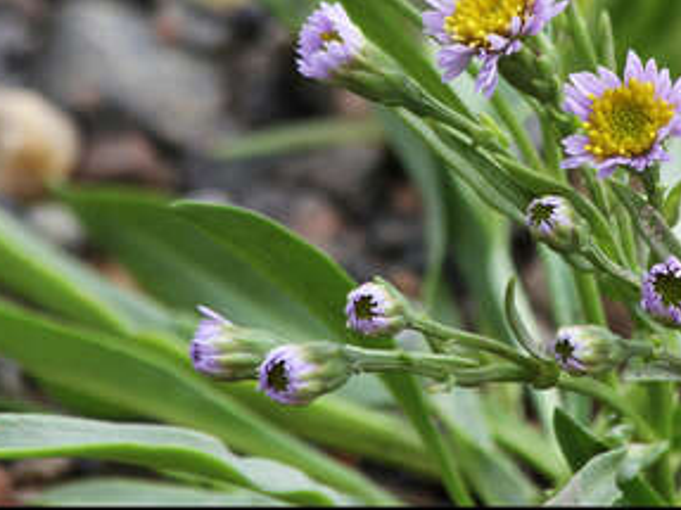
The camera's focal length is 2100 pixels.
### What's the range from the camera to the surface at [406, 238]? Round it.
50 centimetres

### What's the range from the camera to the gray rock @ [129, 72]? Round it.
54 centimetres

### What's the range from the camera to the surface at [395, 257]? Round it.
49 centimetres

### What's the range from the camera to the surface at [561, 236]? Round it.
31 centimetres

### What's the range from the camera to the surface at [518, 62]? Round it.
31 centimetres

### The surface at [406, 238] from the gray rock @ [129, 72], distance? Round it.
9 centimetres

